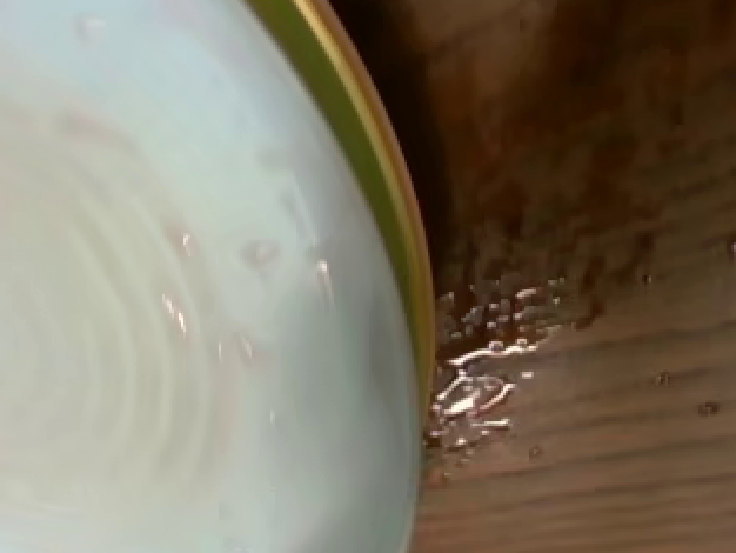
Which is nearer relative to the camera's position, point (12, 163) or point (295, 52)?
point (295, 52)

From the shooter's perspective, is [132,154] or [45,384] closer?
[132,154]

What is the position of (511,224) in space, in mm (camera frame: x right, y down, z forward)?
(24, -8, 127)

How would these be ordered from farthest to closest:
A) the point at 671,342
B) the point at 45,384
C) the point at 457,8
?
the point at 45,384
the point at 671,342
the point at 457,8

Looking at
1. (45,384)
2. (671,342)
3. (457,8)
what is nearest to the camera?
(457,8)

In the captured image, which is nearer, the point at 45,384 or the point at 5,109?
the point at 5,109

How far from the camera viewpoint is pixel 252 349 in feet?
0.466

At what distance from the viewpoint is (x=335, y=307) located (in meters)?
0.135

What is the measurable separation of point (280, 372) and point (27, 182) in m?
0.057

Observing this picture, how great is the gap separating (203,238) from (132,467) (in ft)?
0.191

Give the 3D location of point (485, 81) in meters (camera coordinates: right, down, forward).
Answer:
(0.017, -0.029, 0.116)

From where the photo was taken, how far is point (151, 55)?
4.75 inches

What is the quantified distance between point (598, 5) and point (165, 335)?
93 mm

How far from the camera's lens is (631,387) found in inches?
5.45

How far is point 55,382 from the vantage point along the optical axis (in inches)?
6.12

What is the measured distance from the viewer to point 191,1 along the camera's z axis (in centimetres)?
11.5

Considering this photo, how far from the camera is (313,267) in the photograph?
0.133 metres

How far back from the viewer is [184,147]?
0.127m

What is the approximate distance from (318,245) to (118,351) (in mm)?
48

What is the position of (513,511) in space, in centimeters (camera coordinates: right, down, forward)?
(3.1, 5.1, 16.2)

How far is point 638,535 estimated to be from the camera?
15.8 centimetres

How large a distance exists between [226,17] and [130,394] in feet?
0.254
